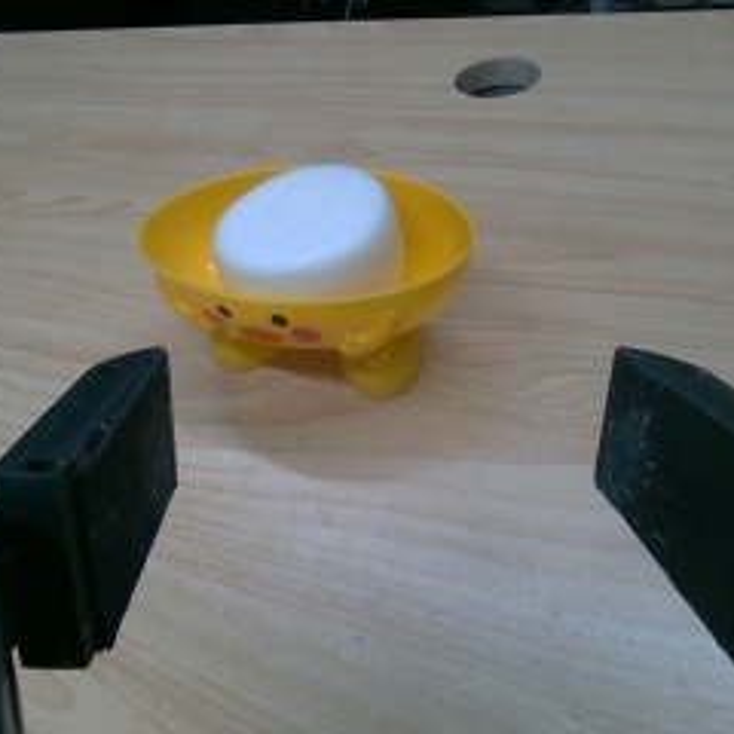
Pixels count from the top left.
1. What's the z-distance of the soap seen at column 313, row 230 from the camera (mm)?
About 218 mm
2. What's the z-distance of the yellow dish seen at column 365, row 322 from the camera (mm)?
About 210 mm
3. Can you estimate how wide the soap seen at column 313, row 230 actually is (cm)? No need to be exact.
About 6 cm
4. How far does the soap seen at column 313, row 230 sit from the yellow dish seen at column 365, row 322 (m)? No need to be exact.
About 0.04 m
